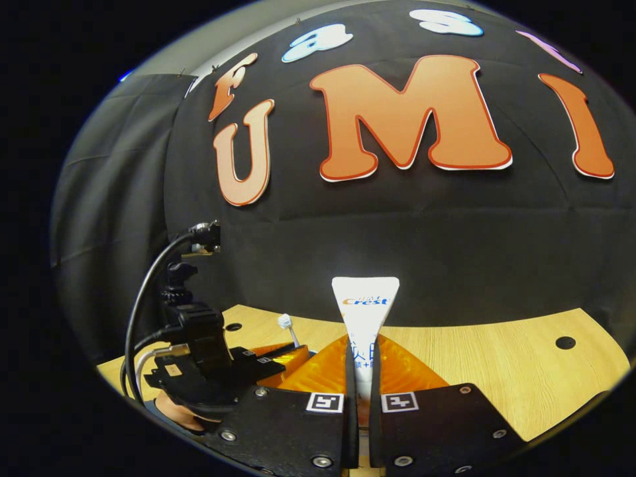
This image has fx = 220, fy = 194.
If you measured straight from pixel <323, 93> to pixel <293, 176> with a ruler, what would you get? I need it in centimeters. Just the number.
23.1
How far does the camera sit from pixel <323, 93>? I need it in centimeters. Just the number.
36.5
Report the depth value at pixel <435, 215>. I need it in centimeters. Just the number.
31.9
